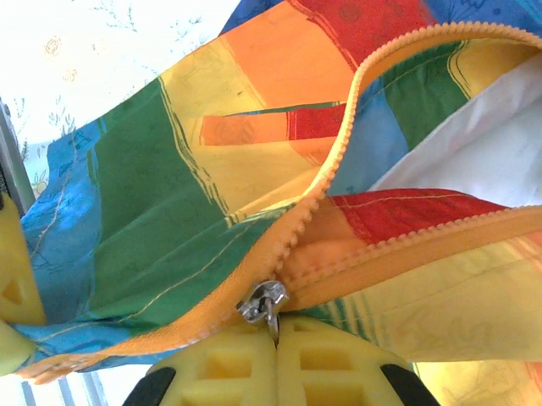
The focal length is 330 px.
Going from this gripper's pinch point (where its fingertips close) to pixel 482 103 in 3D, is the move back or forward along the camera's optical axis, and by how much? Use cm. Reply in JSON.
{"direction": "forward", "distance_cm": 5.9}

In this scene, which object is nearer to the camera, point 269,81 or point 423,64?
point 423,64

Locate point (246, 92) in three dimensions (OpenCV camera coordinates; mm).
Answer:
(-17, -68, 205)

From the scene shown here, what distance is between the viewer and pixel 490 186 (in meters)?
0.15

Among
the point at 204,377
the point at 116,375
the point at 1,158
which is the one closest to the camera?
the point at 204,377

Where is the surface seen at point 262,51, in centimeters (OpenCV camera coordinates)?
(-0.7, -9.9, 21.5)

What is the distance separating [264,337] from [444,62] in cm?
15.8

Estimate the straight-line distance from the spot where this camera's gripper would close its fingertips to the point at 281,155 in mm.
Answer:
106

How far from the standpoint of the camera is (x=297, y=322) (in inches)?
3.23

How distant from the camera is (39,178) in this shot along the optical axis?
0.28 m

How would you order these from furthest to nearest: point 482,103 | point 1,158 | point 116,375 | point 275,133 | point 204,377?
point 1,158 → point 116,375 → point 275,133 → point 482,103 → point 204,377

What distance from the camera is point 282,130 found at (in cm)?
18.7

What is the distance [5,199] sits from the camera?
0.09 m

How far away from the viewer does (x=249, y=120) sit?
0.20 meters

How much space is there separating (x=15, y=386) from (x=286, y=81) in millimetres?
288

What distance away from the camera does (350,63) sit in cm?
19.2

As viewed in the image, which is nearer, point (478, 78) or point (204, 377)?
point (204, 377)

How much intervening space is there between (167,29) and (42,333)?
26.8cm

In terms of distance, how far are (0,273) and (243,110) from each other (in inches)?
5.87

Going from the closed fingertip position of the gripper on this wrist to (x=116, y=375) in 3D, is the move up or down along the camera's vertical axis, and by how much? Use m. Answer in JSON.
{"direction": "down", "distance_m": 0.083}

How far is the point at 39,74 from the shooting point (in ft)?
0.99

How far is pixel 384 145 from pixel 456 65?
53mm

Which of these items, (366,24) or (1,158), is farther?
(1,158)

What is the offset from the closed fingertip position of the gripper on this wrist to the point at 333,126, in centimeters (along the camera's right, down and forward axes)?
(3.1, -7.7, 8.5)

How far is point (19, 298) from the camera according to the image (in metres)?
0.08

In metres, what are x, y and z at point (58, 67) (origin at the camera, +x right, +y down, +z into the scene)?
(-0.196, -0.124, 0.298)

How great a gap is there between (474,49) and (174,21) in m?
0.23
